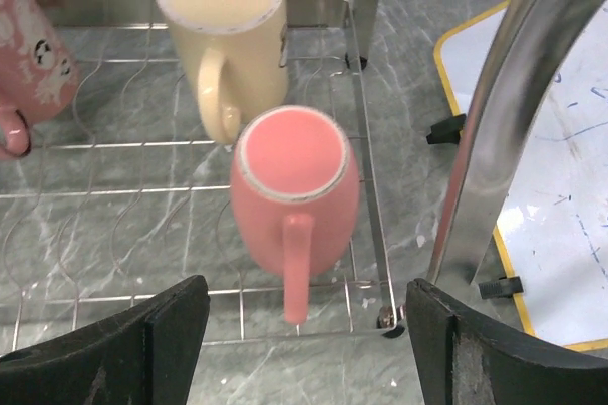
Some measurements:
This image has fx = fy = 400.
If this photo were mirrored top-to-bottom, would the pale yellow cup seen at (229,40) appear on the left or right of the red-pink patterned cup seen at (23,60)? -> right
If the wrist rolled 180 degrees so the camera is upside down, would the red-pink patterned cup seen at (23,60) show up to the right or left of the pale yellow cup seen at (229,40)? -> right
